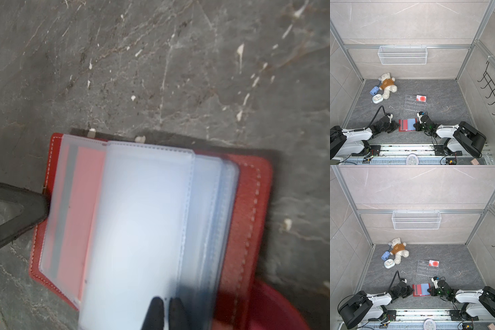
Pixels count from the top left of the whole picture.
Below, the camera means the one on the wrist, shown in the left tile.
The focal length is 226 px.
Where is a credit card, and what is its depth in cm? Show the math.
Pixel: (85, 204)
Endpoints: (58, 288), (84, 140)
Apparent span = √((84 - 58)² + (288 - 140)²) = 150 px
True span ≈ 9.4 cm
Depth = focal length × true span / apparent span = 226 × 9.4 / 150 = 14.2 cm
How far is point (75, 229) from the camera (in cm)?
14.4
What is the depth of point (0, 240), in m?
0.15
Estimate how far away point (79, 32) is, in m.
0.19
